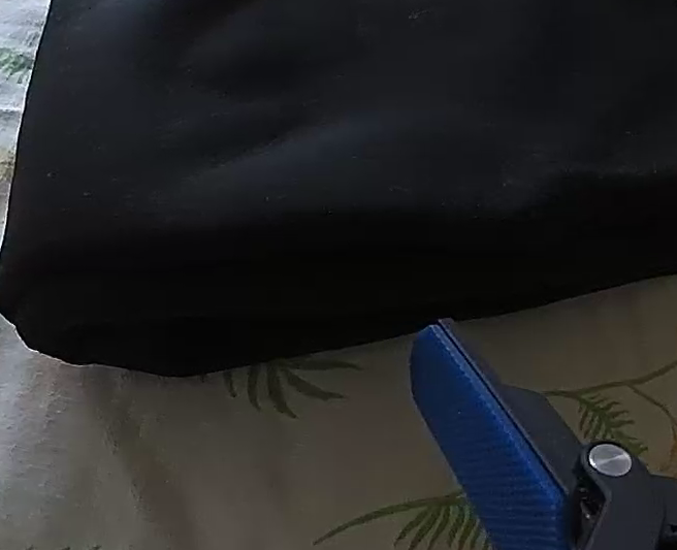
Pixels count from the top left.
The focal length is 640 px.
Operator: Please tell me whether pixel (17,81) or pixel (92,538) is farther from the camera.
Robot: pixel (17,81)
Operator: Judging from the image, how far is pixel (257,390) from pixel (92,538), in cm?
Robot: around 5.8 centimeters
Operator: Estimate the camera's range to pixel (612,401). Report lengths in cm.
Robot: around 18.4 centimeters
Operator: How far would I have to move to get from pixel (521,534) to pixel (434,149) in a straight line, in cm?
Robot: around 9.4 centimeters
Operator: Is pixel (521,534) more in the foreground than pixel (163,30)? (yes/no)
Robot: yes
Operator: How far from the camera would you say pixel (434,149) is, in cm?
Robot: around 15.0 centimeters
